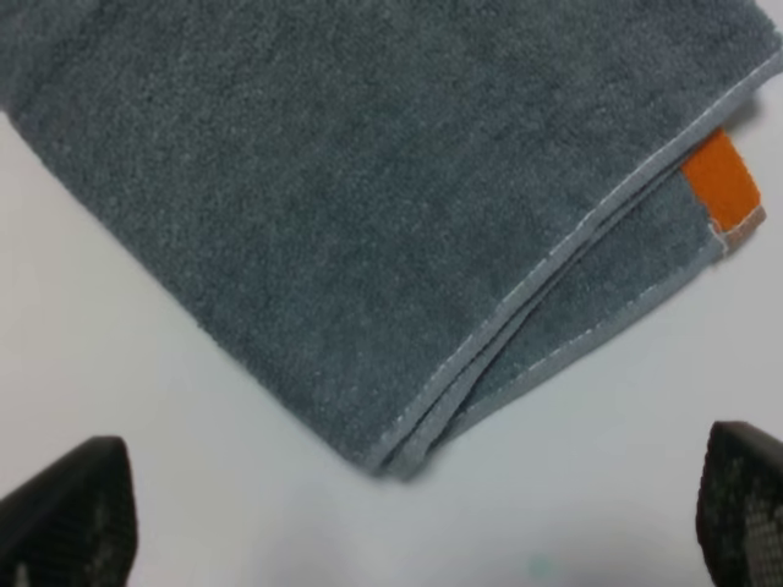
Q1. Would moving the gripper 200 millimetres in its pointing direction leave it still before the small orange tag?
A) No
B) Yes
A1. A

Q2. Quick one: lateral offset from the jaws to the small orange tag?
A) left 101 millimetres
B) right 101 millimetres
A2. B

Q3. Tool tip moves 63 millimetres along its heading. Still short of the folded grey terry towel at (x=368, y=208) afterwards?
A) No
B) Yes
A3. B

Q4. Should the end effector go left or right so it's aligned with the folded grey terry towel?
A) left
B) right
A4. A

